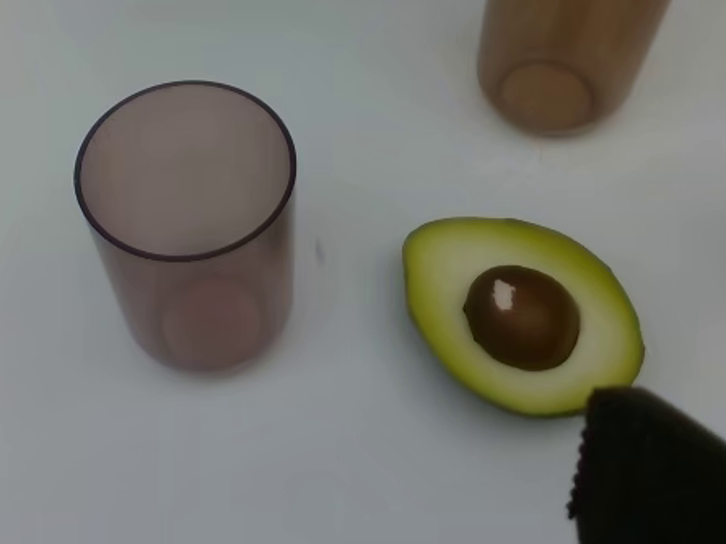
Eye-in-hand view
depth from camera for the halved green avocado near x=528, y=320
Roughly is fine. 34 cm or so.
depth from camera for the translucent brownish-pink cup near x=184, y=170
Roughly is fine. 37 cm or so.
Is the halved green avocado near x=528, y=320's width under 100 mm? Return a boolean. True
